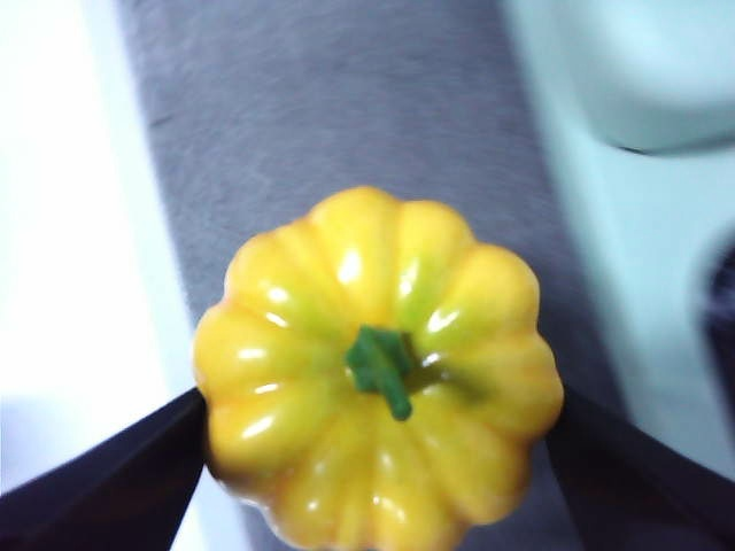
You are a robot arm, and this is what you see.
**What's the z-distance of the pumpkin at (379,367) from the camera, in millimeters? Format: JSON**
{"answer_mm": 82}

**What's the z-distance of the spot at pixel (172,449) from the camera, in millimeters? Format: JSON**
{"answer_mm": 100}

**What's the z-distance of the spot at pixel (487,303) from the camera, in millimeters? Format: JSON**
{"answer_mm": 94}

